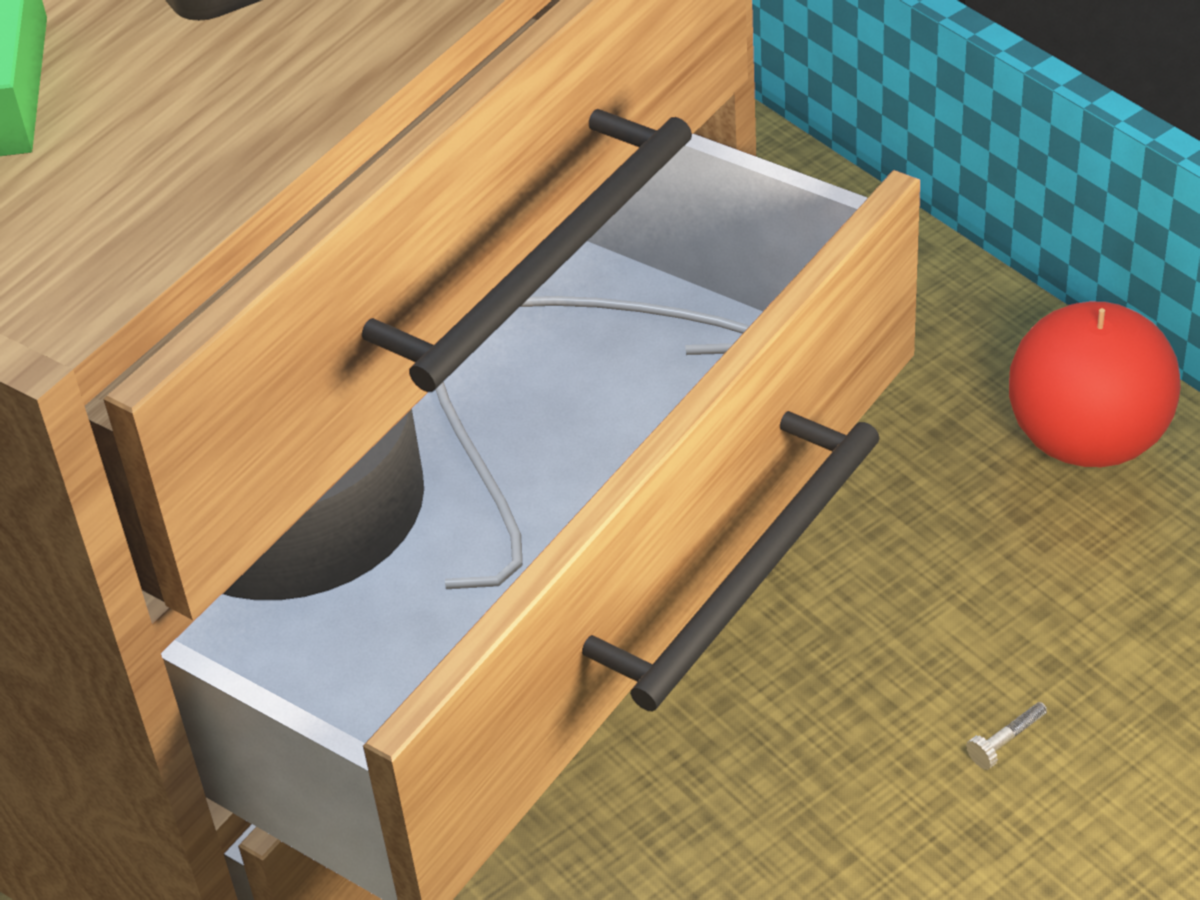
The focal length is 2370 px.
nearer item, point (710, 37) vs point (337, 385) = point (337, 385)
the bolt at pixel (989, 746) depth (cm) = 98.6
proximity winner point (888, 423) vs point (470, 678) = point (470, 678)
